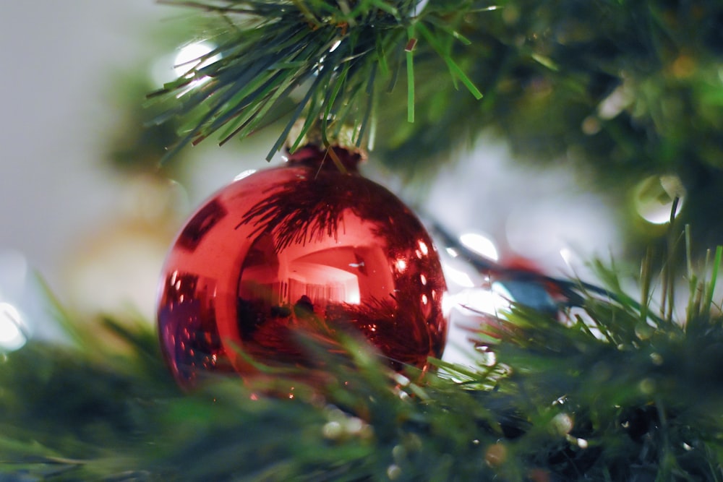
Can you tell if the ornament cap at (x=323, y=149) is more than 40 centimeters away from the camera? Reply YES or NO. NO.
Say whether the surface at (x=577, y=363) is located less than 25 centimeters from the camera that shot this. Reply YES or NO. YES.
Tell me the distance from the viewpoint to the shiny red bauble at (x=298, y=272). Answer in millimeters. 168 millimeters.
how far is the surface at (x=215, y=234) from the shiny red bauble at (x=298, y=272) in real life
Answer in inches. 0.9 inches.
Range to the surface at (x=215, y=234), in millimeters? 176 millimeters.
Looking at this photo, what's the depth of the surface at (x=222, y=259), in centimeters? 17.3 centimeters.
